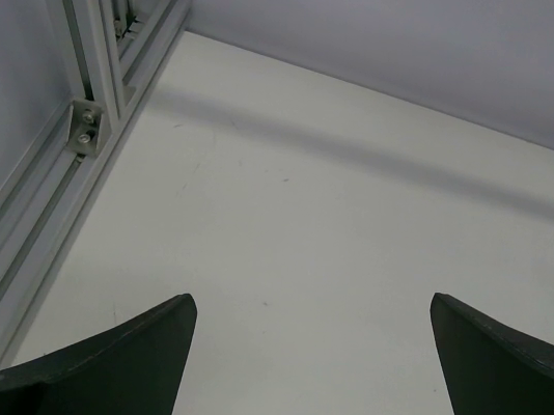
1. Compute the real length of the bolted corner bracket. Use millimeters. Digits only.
56
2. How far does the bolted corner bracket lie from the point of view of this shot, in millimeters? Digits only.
434
